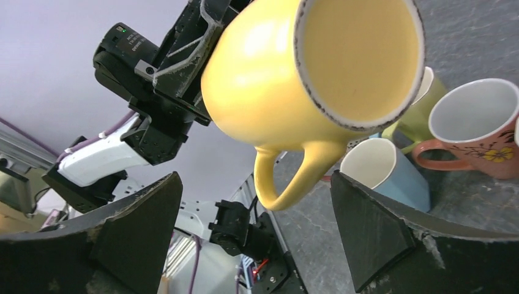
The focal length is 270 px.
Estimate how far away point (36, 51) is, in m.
0.625
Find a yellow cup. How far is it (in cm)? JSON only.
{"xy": [411, 125], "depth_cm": 35.3}
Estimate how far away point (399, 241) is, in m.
0.077
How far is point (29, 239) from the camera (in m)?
0.052
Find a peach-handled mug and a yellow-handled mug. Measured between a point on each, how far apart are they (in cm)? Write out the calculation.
Peach-handled mug: pixel (472, 117), depth ≈ 30.1 cm
Yellow-handled mug: pixel (314, 70), depth ≈ 8.0 cm
Gap in the image plane ≈ 22.9 cm
Depth gap = 30.1 - 8.0 = 22.1 cm
Total distance = sqrt(gap in the image plane^2 + depth gap^2) = sqrt(22.9^2 + 22.1^2) = 31.8 cm
